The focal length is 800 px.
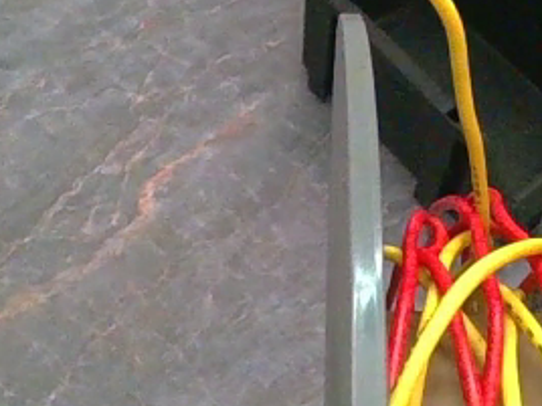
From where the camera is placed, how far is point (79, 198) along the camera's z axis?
1.378 feet

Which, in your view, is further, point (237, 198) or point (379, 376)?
point (237, 198)

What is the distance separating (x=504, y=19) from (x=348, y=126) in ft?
1.309

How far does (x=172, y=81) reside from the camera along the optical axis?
460 millimetres

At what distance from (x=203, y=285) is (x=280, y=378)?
61mm

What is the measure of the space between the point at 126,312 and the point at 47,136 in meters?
0.113

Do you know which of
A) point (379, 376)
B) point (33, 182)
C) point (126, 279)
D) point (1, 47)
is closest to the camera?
point (379, 376)

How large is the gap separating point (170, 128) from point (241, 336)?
127 millimetres

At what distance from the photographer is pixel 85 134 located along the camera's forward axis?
0.441 meters

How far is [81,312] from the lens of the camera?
38.7cm

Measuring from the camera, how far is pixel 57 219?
1.359ft

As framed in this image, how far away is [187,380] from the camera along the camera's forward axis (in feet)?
1.210

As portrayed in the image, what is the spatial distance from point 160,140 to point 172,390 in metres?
0.140

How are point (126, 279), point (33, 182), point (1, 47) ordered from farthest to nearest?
point (1, 47) → point (33, 182) → point (126, 279)

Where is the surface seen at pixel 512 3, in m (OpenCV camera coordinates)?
(0.135, -0.112, 0.440)

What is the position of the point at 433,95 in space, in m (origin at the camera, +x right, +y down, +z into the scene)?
(0.074, -0.048, 0.356)

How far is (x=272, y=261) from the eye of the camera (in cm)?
40.1

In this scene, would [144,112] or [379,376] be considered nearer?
[379,376]

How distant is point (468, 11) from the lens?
475mm

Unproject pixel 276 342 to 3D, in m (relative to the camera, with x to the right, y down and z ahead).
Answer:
(0.003, 0.067, 0.379)

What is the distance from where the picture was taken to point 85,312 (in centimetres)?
38.7

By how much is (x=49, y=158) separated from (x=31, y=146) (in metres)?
0.013
